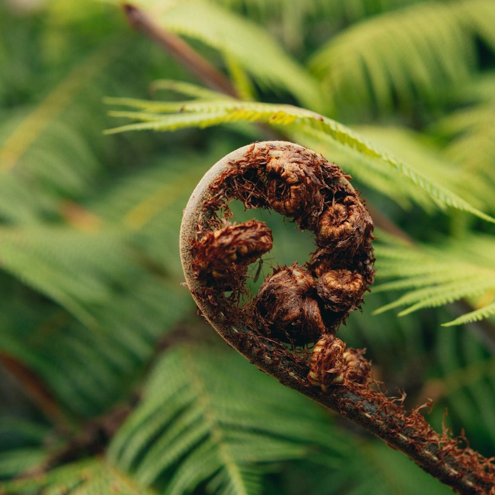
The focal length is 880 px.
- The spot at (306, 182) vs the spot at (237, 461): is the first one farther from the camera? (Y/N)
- N
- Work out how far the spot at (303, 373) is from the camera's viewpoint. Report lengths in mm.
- Approximately 335 mm
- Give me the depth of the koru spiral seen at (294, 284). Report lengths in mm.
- Approximately 341 mm
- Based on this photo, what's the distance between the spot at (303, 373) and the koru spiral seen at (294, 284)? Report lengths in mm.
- Approximately 34 mm
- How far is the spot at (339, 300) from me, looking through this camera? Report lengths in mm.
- Approximately 342 mm
